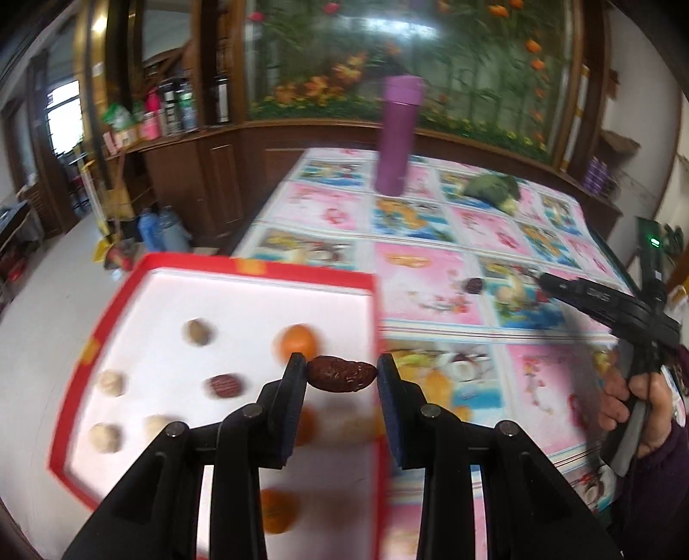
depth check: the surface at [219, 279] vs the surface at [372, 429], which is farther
surface at [219, 279]
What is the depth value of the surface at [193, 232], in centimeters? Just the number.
145.2
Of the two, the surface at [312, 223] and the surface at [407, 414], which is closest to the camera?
surface at [407, 414]
